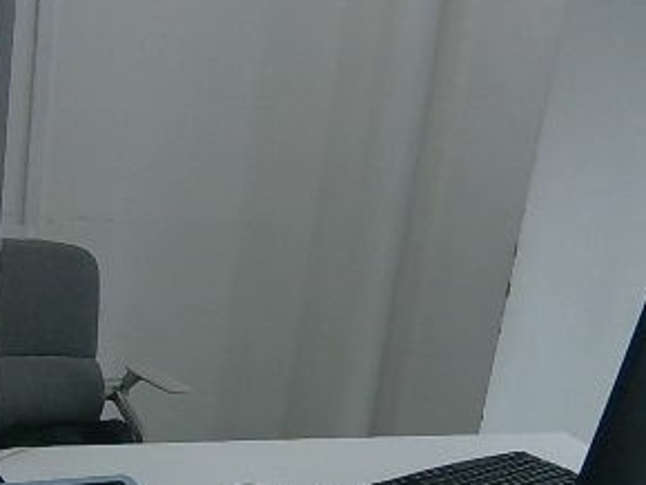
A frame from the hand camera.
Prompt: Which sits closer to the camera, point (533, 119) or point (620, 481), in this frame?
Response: Point (620, 481).

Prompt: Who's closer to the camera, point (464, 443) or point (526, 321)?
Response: Point (464, 443).

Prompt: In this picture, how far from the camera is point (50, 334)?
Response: 2.29 m.

